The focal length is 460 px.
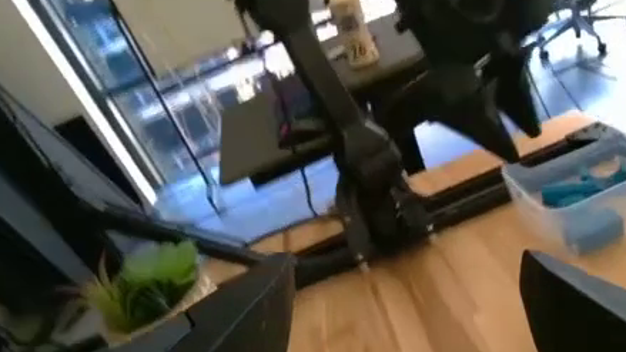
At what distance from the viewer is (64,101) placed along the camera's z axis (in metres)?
3.328

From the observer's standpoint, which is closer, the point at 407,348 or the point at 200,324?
the point at 200,324

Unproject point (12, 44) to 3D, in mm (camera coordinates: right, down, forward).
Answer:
(-1858, -814, 3132)

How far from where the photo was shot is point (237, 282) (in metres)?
0.090

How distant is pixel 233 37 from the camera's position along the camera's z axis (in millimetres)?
3049

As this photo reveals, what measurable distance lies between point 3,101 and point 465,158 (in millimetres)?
661

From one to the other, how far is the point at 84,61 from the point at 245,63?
113.6cm

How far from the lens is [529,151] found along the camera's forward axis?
0.747m

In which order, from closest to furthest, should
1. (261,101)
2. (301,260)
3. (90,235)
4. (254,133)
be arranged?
(90,235) < (301,260) < (254,133) < (261,101)

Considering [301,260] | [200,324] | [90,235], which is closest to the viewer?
[200,324]

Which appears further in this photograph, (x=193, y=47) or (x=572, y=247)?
(x=193, y=47)

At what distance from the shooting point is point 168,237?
624mm

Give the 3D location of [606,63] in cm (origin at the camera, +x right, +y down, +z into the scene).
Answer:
(204.6, -79.0, 302.2)

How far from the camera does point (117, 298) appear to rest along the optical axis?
52.5 centimetres

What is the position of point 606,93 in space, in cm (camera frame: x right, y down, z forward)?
(180.4, -51.2, 266.0)

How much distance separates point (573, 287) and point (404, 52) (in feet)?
3.274

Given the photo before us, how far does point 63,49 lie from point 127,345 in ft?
12.386

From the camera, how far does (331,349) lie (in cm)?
55.1

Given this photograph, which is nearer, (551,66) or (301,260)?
(301,260)

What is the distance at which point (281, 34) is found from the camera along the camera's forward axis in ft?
1.887

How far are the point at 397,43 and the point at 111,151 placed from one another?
2991mm

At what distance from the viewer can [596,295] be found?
7.4 cm

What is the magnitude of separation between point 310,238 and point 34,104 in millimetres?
3110
